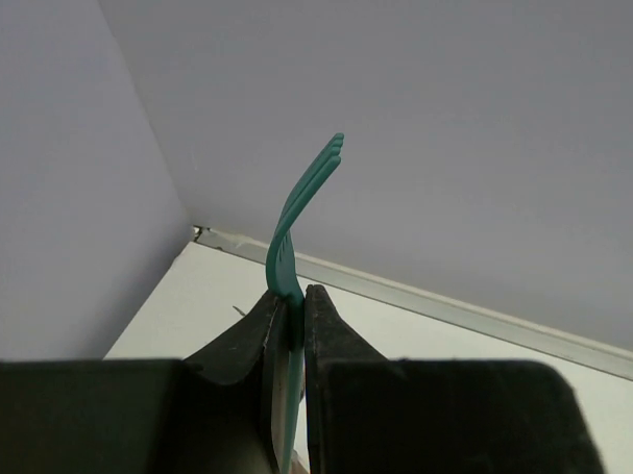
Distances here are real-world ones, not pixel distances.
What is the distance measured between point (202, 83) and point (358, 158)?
0.519 ft

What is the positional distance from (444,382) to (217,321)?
0.439 metres

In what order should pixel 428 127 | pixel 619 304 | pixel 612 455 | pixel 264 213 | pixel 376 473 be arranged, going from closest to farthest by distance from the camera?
1. pixel 376 473
2. pixel 428 127
3. pixel 612 455
4. pixel 619 304
5. pixel 264 213

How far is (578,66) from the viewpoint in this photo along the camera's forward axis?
0.250 m

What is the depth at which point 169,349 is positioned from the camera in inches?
16.78

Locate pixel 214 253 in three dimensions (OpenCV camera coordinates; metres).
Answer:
(-0.127, 0.021, 0.508)

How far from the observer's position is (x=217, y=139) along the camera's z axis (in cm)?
42.3

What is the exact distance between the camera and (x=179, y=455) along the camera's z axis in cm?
3.8

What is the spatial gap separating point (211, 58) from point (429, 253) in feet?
0.918

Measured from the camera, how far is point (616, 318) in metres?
0.393

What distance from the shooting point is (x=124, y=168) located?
16.84 inches

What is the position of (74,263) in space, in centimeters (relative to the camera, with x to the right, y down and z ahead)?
(-23.7, 2.6, 39.6)

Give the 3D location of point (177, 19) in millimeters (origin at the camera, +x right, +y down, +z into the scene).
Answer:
(-113, -178, 333)

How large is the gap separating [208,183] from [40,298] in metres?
0.209

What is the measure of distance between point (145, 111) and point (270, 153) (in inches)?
5.77

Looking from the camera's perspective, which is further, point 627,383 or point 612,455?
point 627,383

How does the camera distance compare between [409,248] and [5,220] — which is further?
[409,248]

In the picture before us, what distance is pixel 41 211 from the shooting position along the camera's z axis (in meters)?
0.349

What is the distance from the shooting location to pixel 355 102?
32.9cm

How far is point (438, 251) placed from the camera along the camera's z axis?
16.60 inches

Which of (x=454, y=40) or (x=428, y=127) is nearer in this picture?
(x=454, y=40)

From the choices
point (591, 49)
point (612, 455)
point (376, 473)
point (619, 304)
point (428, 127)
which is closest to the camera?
point (376, 473)

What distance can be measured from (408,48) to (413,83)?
2.6 cm
